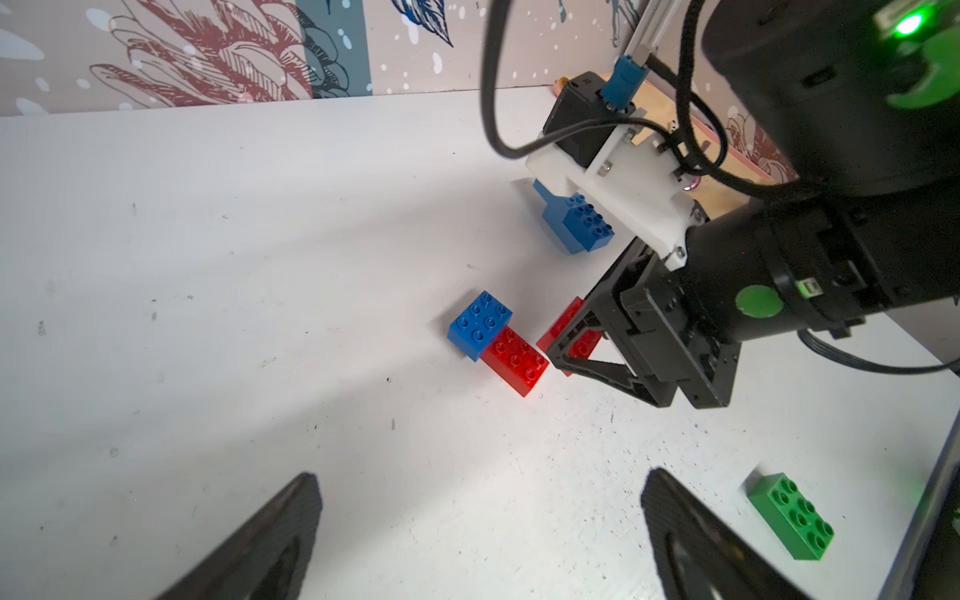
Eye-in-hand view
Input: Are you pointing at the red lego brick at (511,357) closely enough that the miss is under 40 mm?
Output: nope
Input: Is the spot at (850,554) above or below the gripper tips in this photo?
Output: below
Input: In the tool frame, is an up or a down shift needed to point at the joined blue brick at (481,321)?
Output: down
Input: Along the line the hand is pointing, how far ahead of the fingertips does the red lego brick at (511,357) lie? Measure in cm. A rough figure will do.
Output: around 17 cm
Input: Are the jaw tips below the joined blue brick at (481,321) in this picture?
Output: yep
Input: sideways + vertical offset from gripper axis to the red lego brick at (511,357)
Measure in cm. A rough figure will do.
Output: right 3 cm, then down 8 cm
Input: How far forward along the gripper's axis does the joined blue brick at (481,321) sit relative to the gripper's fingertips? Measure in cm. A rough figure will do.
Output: around 18 cm
